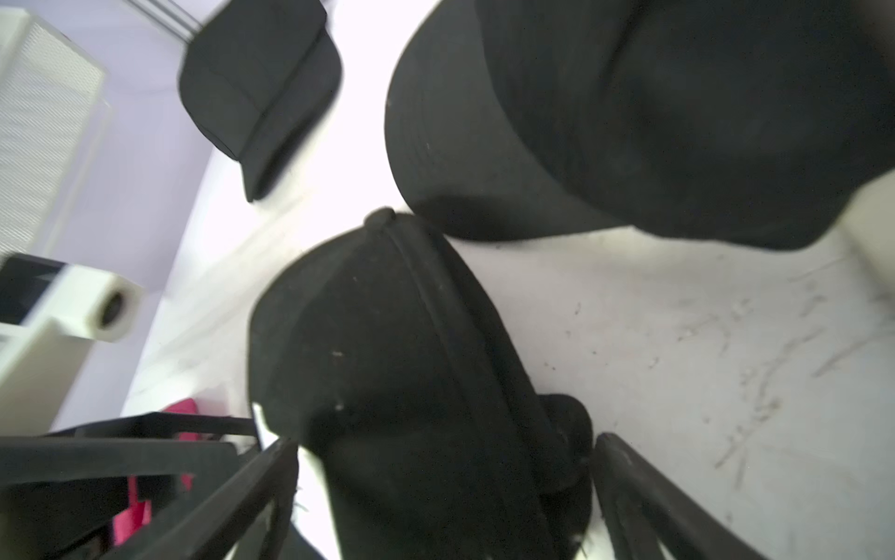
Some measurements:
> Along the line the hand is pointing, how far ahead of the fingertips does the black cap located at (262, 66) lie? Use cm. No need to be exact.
31 centimetres
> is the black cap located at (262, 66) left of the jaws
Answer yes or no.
yes
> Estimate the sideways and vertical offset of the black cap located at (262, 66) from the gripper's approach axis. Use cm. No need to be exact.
left: 18 centimetres; up: 12 centimetres
